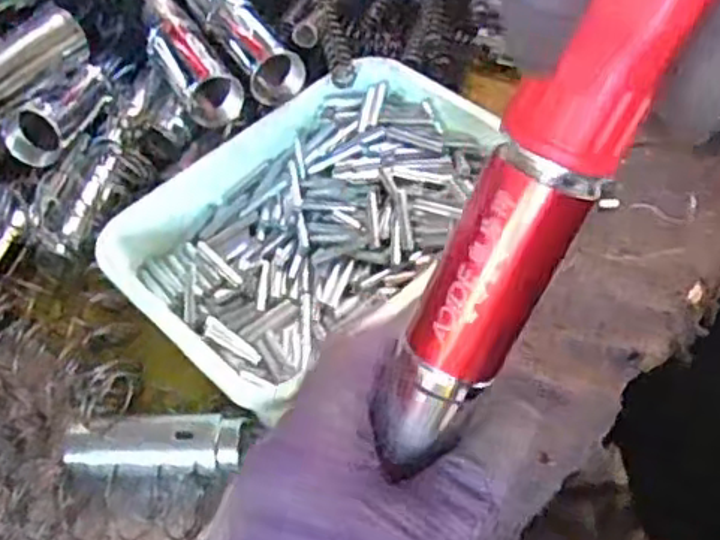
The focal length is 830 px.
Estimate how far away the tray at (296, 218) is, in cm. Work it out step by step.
Edge pixels: (172, 344), (449, 90)
Real size: about 16.9 cm
Apparent size = sqrt((449 - 172)^2 + (344 - 90)^2) = 376 px
Distance from the camera = focal length * real size / apparent size = 830 * 16.9 / 376 = 37.3 cm
